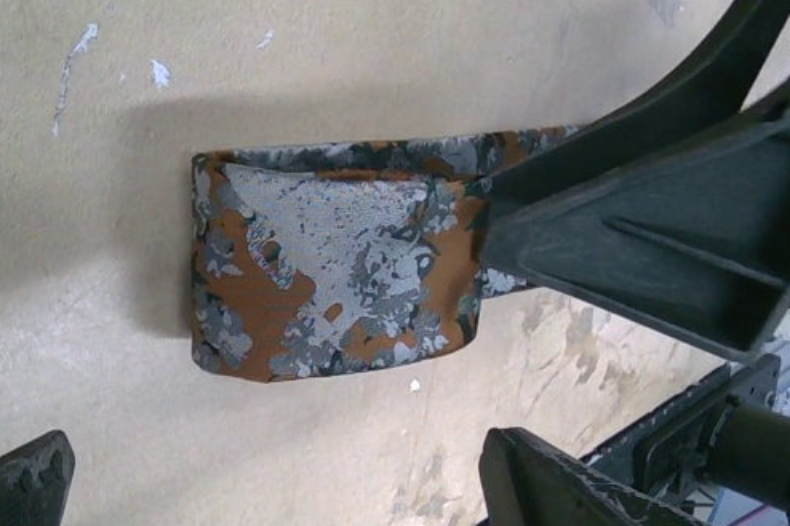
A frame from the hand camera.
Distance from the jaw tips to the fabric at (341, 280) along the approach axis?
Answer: 56 mm more.
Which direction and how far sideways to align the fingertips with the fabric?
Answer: For the fabric: 12 mm to the right.
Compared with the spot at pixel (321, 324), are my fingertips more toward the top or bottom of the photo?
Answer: The fingertips are closer to the bottom edge than the spot at pixel (321, 324).
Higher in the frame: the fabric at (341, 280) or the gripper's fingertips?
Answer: In the frame, the fabric at (341, 280) appears higher than the gripper's fingertips.
